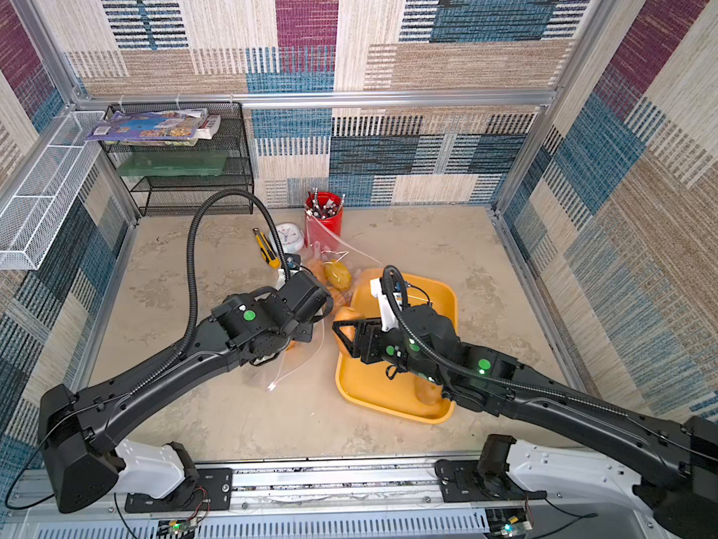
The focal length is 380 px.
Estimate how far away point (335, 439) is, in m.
0.814
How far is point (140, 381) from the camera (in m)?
0.437
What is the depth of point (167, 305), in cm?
101.5
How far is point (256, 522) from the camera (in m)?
0.721
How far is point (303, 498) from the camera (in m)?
0.740
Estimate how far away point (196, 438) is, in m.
0.816
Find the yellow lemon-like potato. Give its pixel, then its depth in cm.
(338, 276), 95.9 cm
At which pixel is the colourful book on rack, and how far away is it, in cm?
(172, 126), 83.2 cm
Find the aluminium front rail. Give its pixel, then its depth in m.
(373, 499), 0.742 m
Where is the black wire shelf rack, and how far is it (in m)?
(181, 158), 1.058 m
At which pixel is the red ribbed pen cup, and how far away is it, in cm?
(323, 210), 101.3 cm
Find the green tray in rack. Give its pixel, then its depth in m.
(176, 163), 0.983 m
